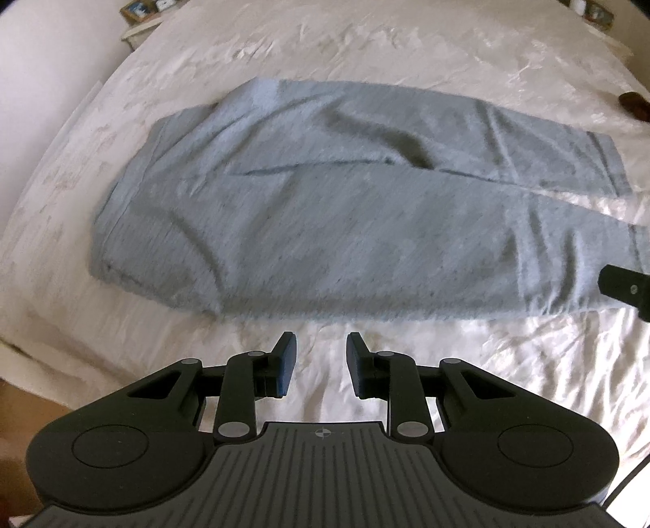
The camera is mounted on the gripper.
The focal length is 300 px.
measured depth of the spot at <158, 270>:
12.7in
the white bedspread at <365, 48> z-depth:
17.8in
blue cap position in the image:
not found
distance between the spot at <335, 151> and the spot at <221, 347>:
10.6in
